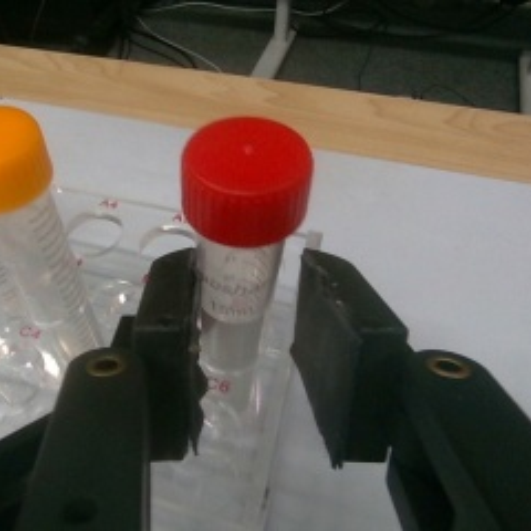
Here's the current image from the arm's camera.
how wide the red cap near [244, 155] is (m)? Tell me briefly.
The span of the red cap near [244, 155] from edge to edge is 0.016 m.
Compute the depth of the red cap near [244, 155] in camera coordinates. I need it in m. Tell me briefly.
The estimated depth of the red cap near [244, 155] from the camera is 0.060 m.
